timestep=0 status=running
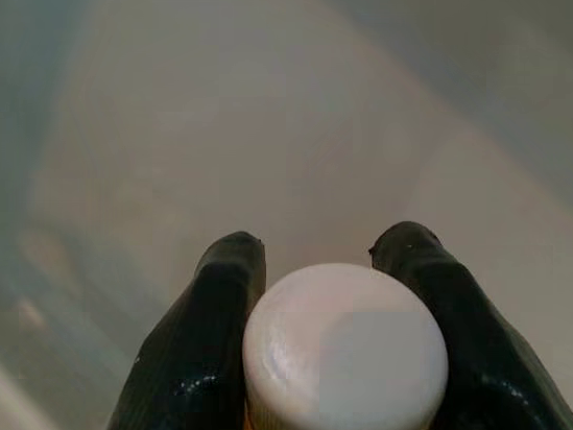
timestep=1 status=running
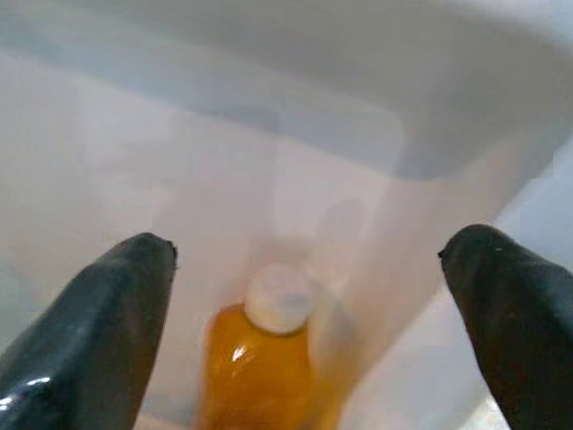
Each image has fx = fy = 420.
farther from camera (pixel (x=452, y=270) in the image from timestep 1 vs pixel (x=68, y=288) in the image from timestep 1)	pixel (x=452, y=270) in the image from timestep 1
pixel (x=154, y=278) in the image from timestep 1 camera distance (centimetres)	8
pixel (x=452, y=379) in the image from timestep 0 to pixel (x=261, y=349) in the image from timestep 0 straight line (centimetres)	3
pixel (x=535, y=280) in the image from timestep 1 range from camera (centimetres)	7
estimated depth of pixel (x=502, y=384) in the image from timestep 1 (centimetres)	8
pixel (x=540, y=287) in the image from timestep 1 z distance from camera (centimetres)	7
